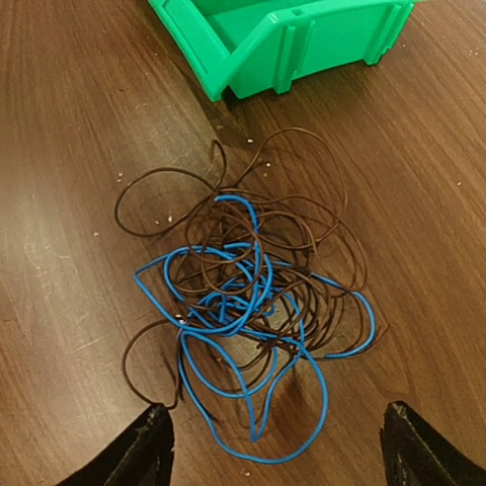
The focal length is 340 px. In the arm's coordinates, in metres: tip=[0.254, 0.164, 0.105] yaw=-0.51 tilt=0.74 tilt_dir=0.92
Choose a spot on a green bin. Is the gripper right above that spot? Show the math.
Green bin: at (250, 46)
Going straight down, the gripper lands at: (256, 389)
Gap right in the image ≈ -0.010 m
Gap up in the image ≈ 0.184 m
Image right, in the arm's axes = (cos(yaw), sin(yaw)) = (cos(-0.51), sin(-0.51)) = (0.873, -0.488)
Image up, in the arm's axes = (-sin(yaw), cos(yaw)) = (0.488, 0.873)
Move = gap right × image right + gap up × image up = -0.010 × (0.873, -0.488) + 0.184 × (0.488, 0.873) = (0.081, 0.166) m
Goal = tip + move = (0.254, 0.164) + (0.081, 0.166) = (0.335, 0.330) m
Length of the move = √(0.081² + 0.166²) = 0.185 m
Lined up (within 0.02 m)? 0.185 ≥ 0.02, so no
